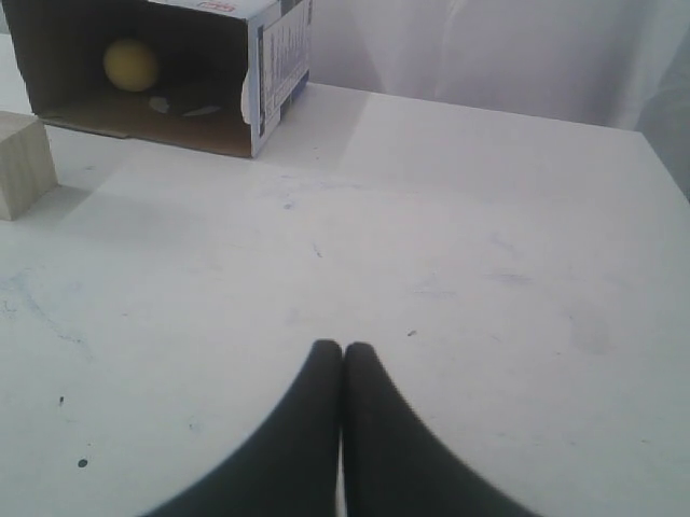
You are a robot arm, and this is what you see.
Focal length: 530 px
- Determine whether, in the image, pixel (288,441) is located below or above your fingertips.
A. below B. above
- A
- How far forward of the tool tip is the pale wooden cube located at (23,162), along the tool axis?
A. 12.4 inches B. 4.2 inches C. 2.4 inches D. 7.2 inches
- A
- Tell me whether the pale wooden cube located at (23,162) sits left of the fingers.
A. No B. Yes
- B
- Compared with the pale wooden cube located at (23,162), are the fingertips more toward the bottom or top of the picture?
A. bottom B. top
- A
